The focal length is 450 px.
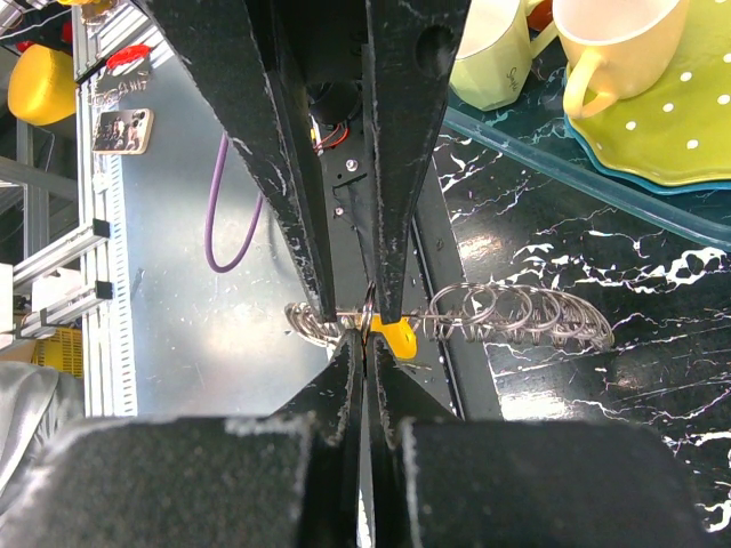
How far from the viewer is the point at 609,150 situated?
37.0 cm

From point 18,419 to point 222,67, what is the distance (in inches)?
39.68

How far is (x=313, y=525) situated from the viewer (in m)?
0.037

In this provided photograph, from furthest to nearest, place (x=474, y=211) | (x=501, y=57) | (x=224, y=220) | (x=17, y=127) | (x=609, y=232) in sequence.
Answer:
(x=17, y=127) → (x=224, y=220) → (x=474, y=211) → (x=609, y=232) → (x=501, y=57)

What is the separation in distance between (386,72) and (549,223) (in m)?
0.362

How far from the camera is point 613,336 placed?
1.204 ft

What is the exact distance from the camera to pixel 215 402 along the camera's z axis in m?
0.570

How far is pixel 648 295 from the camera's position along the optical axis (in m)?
0.365

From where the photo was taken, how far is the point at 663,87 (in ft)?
1.176

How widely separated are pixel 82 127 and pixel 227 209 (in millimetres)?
444

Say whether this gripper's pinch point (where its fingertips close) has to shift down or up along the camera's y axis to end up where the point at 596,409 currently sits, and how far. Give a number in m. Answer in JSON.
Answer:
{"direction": "down", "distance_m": 0.090}

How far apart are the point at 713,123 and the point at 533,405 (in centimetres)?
26.5

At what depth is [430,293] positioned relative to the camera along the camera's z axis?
45.9 cm

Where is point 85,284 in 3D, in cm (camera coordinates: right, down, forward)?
(-47.9, 1.0, 74.6)

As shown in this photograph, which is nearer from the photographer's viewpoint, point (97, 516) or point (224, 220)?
point (97, 516)

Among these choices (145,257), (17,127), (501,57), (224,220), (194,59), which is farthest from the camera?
(17,127)

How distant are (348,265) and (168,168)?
1.223 feet

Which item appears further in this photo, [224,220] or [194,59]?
[224,220]

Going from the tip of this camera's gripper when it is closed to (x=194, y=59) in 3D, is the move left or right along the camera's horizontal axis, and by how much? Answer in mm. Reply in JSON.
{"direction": "left", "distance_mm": 32}

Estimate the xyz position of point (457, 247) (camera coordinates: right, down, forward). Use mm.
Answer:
(88, -32, 451)

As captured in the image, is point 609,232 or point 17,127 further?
point 17,127

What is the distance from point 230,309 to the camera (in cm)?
57.9

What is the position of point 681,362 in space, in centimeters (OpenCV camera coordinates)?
(24.5, 6.6, 34.8)

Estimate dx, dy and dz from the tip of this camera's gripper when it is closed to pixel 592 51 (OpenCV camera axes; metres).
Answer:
(0.152, -0.173, 0.151)

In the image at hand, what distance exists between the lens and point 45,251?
776 millimetres

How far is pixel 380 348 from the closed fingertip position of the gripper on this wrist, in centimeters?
2.9

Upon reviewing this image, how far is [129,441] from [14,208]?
8.503 ft
